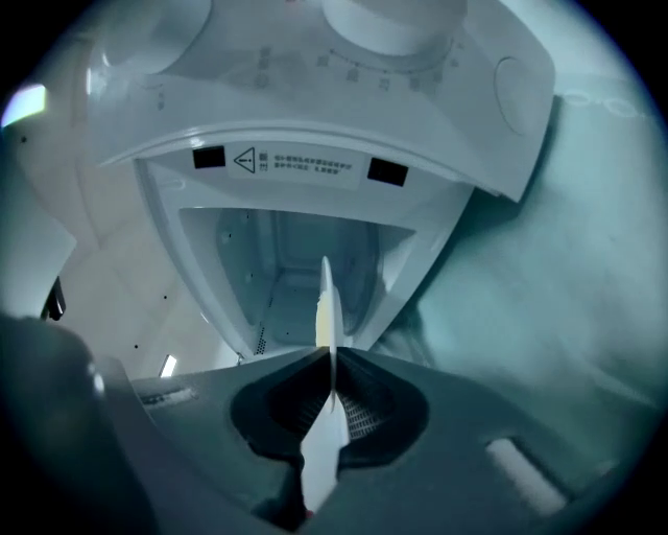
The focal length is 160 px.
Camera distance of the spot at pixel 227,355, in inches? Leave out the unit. 101.4
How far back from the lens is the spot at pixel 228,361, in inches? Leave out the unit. 98.7
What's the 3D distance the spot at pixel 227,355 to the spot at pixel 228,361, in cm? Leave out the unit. 11.6
